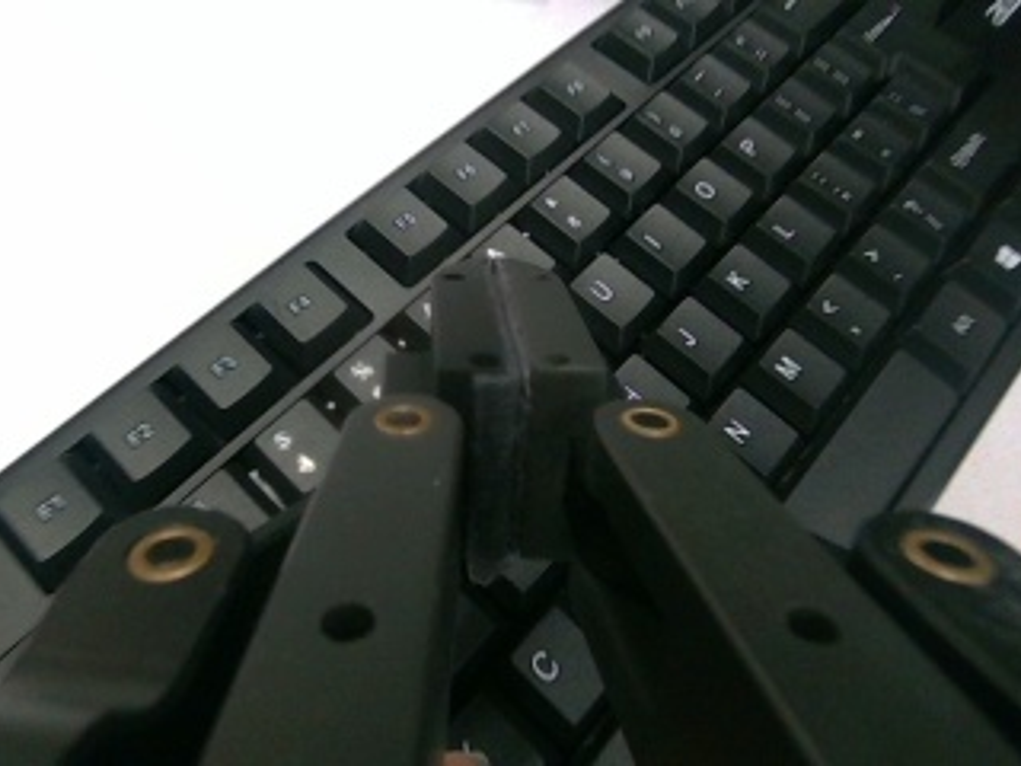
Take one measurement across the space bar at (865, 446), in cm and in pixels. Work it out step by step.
Real size ≈ 1.6 cm
Opposite edges: (839, 427), (909, 478)
Apparent size = √((909 − 839)² + (478 − 427)²) = 87 px
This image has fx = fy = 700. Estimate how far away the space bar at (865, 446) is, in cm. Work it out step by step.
Distance from the camera = focal length × real size / apparent size = 700 × 1.6 / 87 = 12.9 cm
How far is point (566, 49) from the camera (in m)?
0.173
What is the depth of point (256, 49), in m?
0.196
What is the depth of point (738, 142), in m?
0.160
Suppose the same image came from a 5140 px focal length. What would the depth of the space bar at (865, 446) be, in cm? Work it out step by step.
Distance from the camera = focal length × real size / apparent size = 5140 × 1.6 / 87 = 94.5 cm
